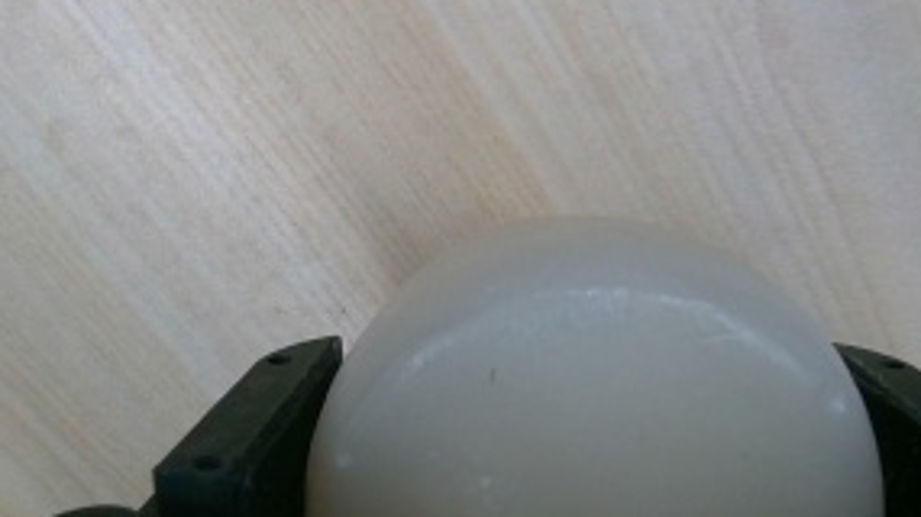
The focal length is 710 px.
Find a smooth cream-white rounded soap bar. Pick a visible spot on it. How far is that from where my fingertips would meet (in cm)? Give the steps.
Where the fingertips would meet: at (571, 383), depth ≈ 11.2 cm
Smooth cream-white rounded soap bar: at (596, 492), depth ≈ 7.2 cm
Ahead = object depth - fingertip depth = 7.2 - 11.2 = -4.0 cm
Right of the fingertips ≈ -0.1 cm
Down from the fingertips ≈ 0.9 cm
Straight-line distance = √(ahead² + right² + down²) = √((-4.0)² + (-0.1)² + 0.9²) = 4.1 cm
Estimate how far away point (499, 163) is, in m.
0.137
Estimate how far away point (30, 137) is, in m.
0.131
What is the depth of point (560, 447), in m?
0.071
